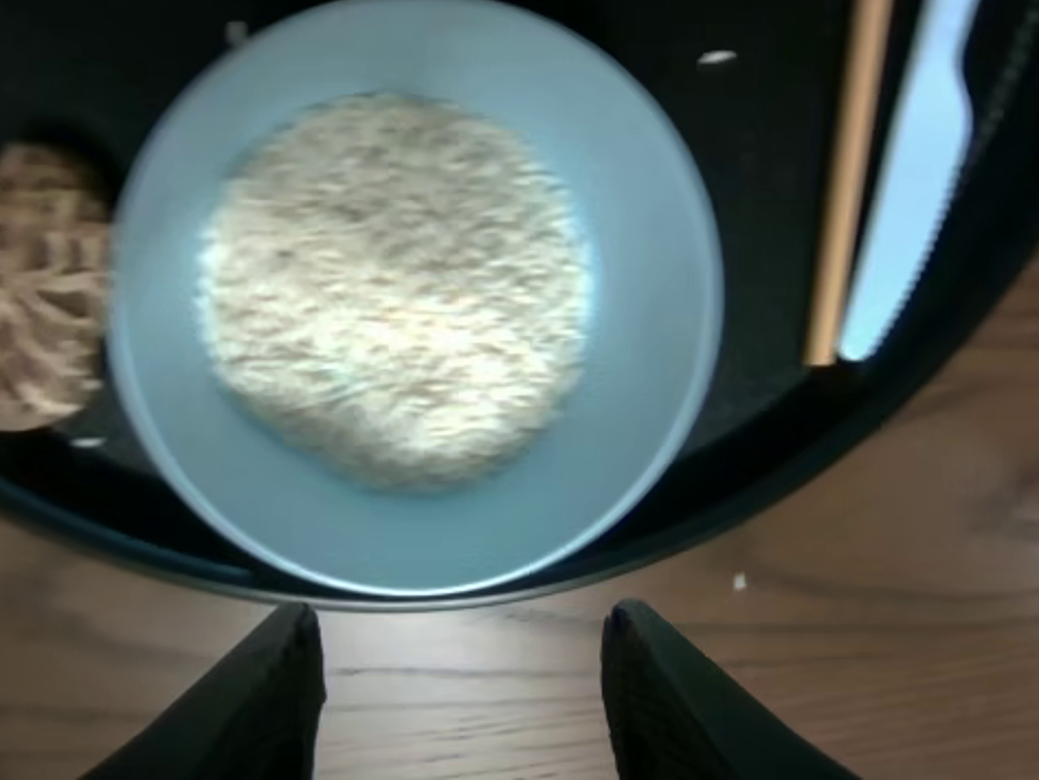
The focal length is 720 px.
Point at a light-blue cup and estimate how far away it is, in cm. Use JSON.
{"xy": [602, 124], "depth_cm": 14.7}
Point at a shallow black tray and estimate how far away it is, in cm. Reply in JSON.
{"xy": [60, 64], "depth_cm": 15.9}
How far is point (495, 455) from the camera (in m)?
0.182
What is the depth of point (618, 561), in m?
0.199
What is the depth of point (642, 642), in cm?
7.8
